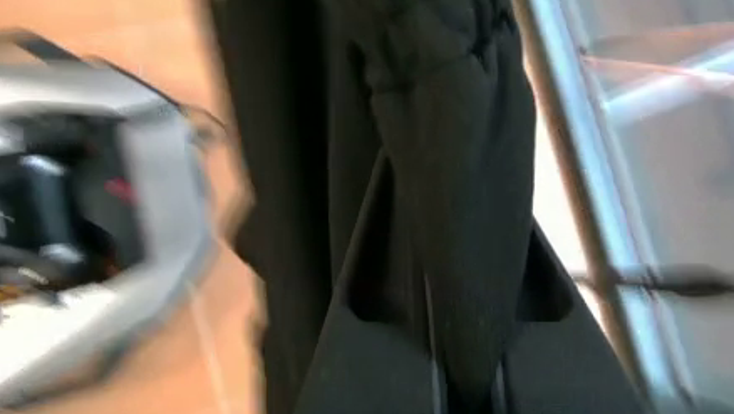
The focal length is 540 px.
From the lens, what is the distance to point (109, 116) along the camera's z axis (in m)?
0.944

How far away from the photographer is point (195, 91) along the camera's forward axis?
120.3 cm

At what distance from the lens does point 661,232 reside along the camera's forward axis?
1273 mm

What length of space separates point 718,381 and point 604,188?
1.717 ft

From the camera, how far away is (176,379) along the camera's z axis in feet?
3.778

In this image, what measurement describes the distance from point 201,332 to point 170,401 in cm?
14.8

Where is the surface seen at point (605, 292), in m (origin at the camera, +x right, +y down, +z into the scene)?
(0.593, 0.212, 1.321)

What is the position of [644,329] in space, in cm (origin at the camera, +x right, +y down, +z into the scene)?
(67.9, 30.0, 130.0)

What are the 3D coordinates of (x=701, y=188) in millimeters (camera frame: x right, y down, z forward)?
(740, -40, 1151)

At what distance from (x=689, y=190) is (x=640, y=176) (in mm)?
116

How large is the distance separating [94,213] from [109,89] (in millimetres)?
215

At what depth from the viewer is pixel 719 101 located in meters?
1.041

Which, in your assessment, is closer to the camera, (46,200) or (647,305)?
(46,200)

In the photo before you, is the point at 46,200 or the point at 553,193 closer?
the point at 46,200

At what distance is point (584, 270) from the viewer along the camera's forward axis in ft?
4.329

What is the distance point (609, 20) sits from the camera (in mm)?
1267

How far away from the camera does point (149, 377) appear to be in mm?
1138

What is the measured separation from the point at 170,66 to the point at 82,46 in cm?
18.4

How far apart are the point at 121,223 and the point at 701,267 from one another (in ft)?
4.025

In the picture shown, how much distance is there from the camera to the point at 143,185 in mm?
953
